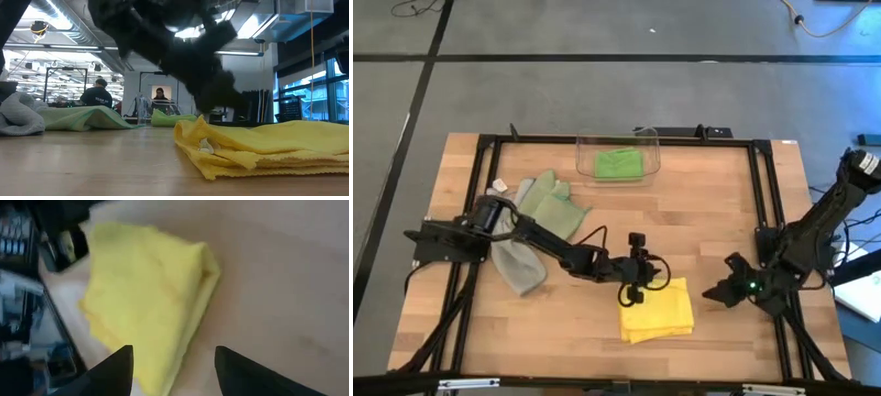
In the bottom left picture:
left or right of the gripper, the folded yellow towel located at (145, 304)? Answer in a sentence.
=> Measured against the claw, the folded yellow towel located at (145, 304) lies left.
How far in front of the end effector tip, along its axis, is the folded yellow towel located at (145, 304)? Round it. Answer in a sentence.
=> For the fingertips to be even with the folded yellow towel located at (145, 304), the arm must advance 0.09 m.
